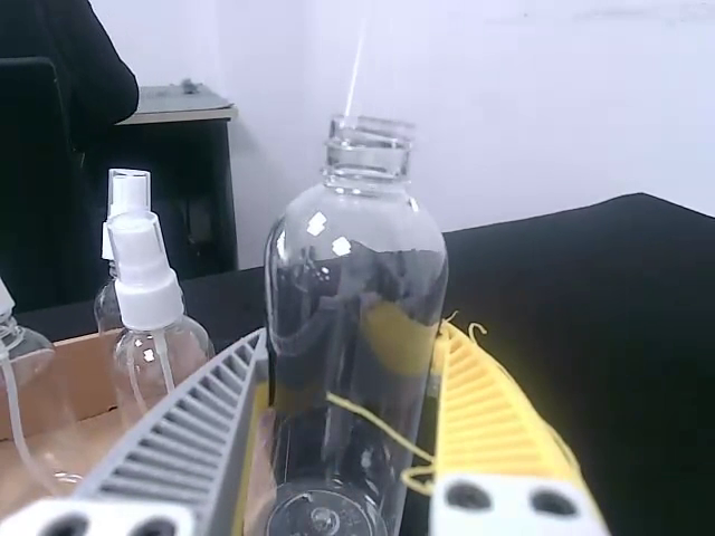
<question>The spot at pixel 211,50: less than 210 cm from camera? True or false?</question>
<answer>true</answer>
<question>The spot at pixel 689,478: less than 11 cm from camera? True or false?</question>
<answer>false</answer>
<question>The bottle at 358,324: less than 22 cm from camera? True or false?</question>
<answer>true</answer>
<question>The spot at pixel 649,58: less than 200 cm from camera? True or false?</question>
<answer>true</answer>
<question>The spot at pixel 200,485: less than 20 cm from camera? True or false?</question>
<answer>true</answer>
